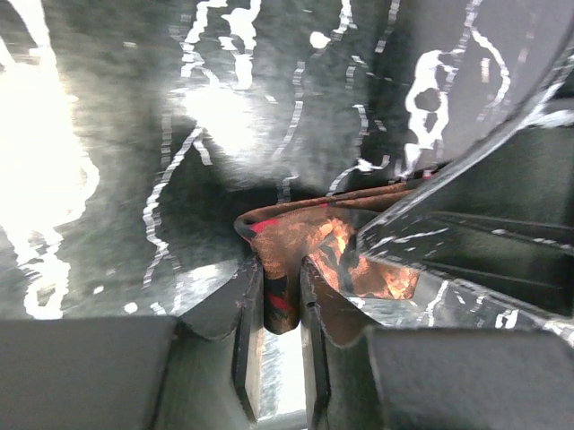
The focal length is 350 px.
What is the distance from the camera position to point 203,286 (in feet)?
0.510

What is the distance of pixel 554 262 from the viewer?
11.1cm

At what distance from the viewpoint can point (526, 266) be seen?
0.117 metres

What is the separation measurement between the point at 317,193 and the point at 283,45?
63mm

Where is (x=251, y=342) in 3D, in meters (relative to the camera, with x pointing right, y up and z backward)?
(-0.010, -0.032, -0.091)

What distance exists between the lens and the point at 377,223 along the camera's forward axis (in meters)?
0.145

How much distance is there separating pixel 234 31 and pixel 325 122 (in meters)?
0.050

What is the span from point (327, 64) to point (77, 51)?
89 millimetres

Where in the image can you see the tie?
(295, 236)

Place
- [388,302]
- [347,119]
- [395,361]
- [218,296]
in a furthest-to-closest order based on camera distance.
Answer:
1. [388,302]
2. [347,119]
3. [218,296]
4. [395,361]

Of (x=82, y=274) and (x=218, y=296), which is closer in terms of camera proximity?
(x=218, y=296)

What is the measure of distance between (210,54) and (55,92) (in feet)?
0.172

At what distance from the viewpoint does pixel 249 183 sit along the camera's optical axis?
147 mm

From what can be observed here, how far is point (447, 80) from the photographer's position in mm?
164

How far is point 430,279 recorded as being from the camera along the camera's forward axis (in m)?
0.209

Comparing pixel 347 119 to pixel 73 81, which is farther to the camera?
pixel 347 119

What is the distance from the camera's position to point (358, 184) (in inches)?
6.55

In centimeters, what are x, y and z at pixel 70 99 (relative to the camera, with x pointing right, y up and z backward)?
(-7.2, 3.9, -11.4)
